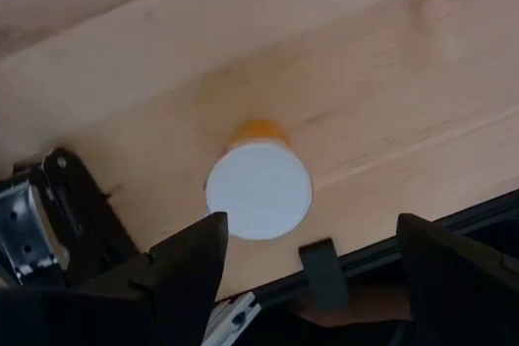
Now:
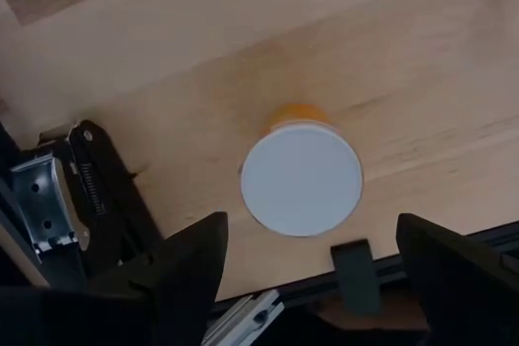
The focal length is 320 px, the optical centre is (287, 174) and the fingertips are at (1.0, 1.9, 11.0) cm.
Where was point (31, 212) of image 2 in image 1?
[11, 239]
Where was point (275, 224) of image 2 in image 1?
[240, 231]
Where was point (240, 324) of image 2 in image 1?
[219, 327]
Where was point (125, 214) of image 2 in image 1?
[102, 233]
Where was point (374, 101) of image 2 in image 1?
[325, 114]
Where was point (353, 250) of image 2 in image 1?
[318, 249]
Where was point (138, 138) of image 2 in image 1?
[110, 161]
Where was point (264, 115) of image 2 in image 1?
[226, 133]
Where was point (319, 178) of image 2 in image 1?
[272, 189]
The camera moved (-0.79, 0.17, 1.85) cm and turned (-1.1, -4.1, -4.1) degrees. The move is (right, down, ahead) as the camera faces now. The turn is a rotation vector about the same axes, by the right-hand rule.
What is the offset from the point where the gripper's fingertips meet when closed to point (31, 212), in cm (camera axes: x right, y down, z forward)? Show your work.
In image 1: (11, 239)
Lens distortion: small, but the shift is too small to rely on once the turn is undone
Depth ≈ 14.2 cm
Right of the camera = (x - centre x) * depth / focal length = (31 - 287) * 14.2 / 320 = -11.4 cm
Down from the camera = (y - centre y) * depth / focal length = (212 - 174) * 14.2 / 320 = 1.7 cm
Offset = (right, down, depth) - fingertips = (-11.4, 1.7, 14.2) - (1.0, 1.9, 11.0) = (-12.4, -0.2, 3.2) cm
If I closed now, would that point be between the fingertips? no
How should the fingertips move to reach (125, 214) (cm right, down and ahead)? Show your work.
In image 1: (102, 233)
Lens distortion: small
Corrected for the turn = (102, 233) rotated by (1.1, 4.1, 4.1) degrees = (129, 213)
Parallax in x = 129 - 125 = 4 px, too small to triangulate
Depth ≈ 17.4 cm
Right of the camera = (x - centre x) * depth / focal length = (125 - 287) * 17.4 / 320 = -8.8 cm
Down from the camera = (y - centre y) * depth / focal length = (214 - 174) * 17.4 / 320 = 2.2 cm
Offset = (right, down, depth) - fingertips = (-8.8, 2.2, 17.4) - (1.0, 1.9, 11.0) = (-9.8, 0.3, 6.4) cm
If I closed now, would that point be between the fingertips? no
